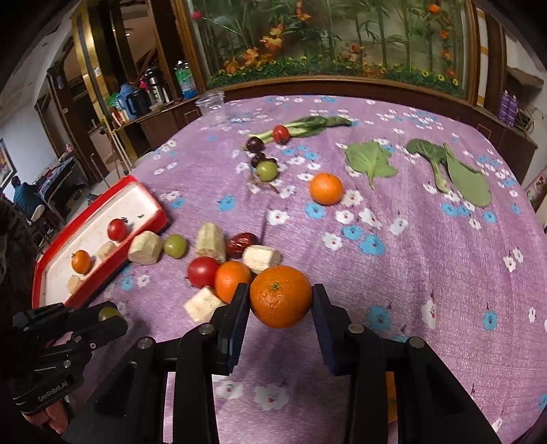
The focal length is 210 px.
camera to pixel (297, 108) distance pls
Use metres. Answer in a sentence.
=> The estimated depth of pixel (297, 108) from the camera is 0.477m.
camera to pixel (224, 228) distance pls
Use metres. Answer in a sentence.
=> The estimated depth of pixel (224, 228) from the camera is 0.228m.
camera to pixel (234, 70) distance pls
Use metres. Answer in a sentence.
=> The estimated depth of pixel (234, 70) from the camera is 1.044m.
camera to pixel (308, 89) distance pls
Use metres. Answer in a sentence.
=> The estimated depth of pixel (308, 89) from the camera is 1.006m.
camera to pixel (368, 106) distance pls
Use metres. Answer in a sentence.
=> The estimated depth of pixel (368, 106) from the camera is 0.438m.
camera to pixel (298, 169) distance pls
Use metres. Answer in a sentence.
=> The estimated depth of pixel (298, 169) from the camera is 0.277m.
